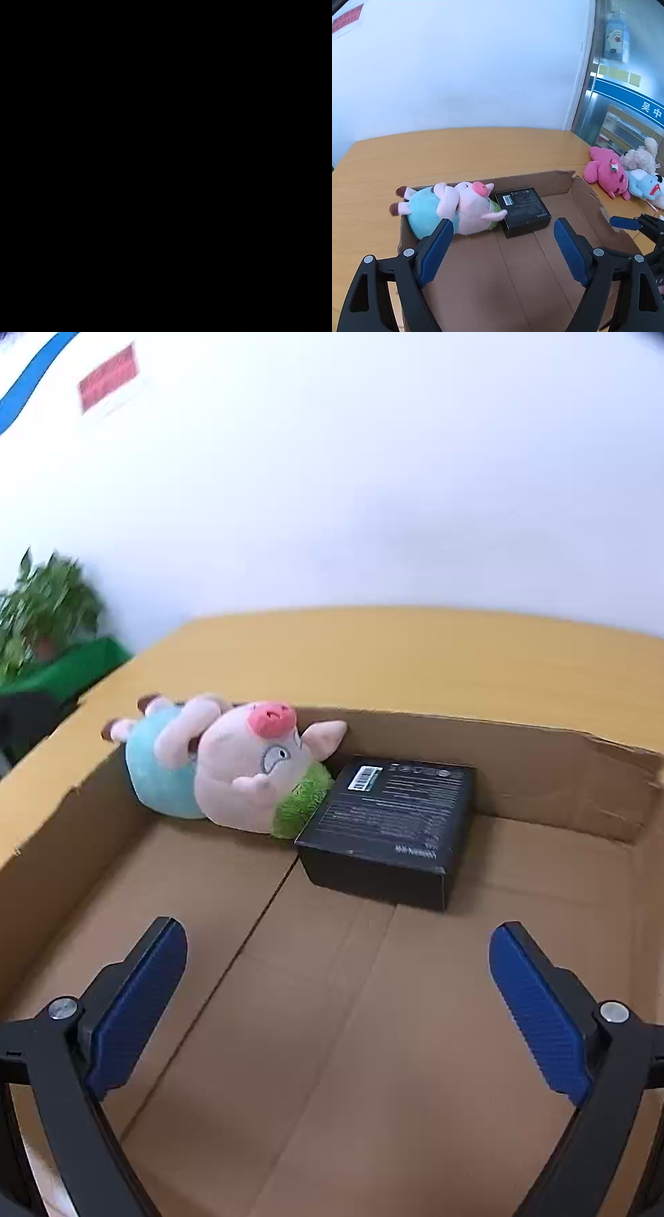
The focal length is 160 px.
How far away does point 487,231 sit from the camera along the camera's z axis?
0.316 meters

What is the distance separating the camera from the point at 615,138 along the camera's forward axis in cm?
76.8

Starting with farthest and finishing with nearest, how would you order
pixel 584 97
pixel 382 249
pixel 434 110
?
pixel 584 97 → pixel 434 110 → pixel 382 249

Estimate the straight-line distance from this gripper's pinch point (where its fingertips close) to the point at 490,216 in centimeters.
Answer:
14.3

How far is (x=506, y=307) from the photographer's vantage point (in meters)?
0.185

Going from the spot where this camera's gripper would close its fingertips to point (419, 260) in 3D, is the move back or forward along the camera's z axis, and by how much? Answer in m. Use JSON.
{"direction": "back", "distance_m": 0.062}

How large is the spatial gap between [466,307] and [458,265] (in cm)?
8.3

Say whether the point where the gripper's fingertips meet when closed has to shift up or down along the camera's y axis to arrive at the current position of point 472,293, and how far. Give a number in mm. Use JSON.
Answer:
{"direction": "down", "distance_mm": 172}

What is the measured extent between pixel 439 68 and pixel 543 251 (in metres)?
0.794

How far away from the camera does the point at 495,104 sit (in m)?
0.790

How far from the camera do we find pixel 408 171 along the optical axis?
453mm

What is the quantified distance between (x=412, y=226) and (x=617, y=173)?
2.015ft

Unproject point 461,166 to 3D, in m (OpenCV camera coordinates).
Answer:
(-0.122, 0.000, 0.513)

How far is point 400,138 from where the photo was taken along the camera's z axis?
64.1cm

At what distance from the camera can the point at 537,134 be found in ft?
2.811

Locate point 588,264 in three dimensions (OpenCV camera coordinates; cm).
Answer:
(4.8, 5.1, 6.1)

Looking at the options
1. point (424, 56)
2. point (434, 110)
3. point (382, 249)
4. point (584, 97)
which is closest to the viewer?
point (382, 249)

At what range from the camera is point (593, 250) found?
0.225 feet

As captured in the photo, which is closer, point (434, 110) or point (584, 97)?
point (434, 110)

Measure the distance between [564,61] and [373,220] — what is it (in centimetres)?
113.3

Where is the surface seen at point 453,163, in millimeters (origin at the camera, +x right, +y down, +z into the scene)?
(-151, -8, 519)

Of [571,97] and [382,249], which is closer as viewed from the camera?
[382,249]

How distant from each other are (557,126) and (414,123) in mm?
877

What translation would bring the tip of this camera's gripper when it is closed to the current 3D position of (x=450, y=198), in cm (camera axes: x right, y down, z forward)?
(-8.4, 1.0, 12.3)

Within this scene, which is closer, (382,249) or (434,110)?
(382,249)

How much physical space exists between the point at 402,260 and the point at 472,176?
0.416 meters

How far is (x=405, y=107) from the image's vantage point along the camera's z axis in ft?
2.090
